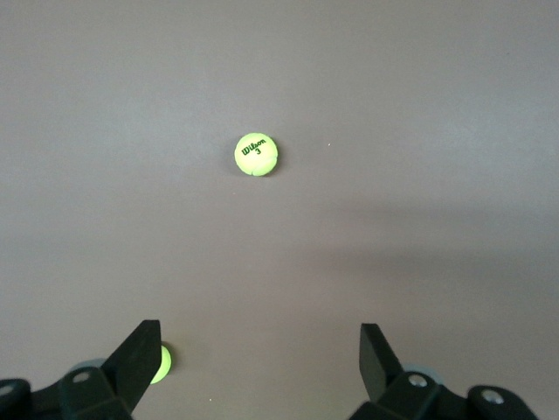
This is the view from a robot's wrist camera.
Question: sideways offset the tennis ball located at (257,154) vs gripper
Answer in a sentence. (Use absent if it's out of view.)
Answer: Compared with the fingertips, the tennis ball located at (257,154) sits off to the side by 2.9 cm to the left.

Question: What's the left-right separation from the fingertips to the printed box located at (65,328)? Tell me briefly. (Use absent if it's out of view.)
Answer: absent

